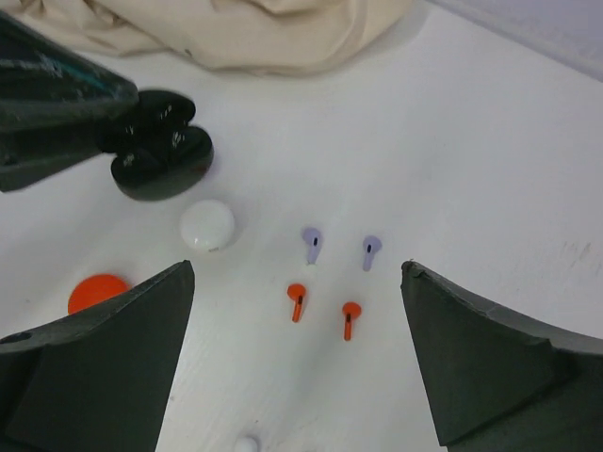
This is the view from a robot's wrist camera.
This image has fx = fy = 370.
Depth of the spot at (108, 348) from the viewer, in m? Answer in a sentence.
From the viewpoint of this photo, the spot at (108, 348) is 0.084 m away.
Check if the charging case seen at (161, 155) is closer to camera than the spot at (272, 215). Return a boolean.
true
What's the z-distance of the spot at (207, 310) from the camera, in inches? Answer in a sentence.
The depth of the spot at (207, 310) is 12.5 in.
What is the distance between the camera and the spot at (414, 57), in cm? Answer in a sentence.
Measured from the camera, the spot at (414, 57) is 43.9 cm away.
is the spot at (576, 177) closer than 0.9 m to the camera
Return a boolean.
true
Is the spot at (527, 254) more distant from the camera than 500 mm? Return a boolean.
false
